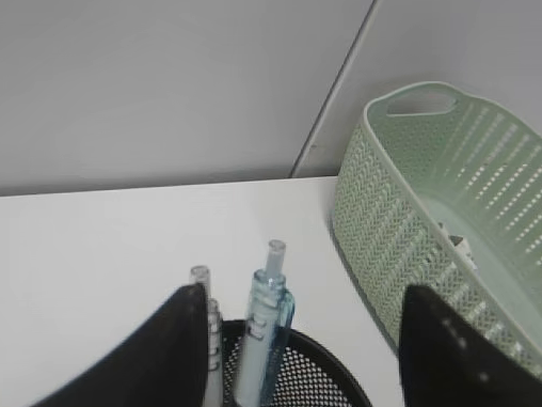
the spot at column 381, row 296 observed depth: 12in
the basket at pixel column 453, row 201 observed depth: 16in
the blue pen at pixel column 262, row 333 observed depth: 6in
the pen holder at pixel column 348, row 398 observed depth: 7in
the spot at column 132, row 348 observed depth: 4in
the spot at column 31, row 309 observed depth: 10in
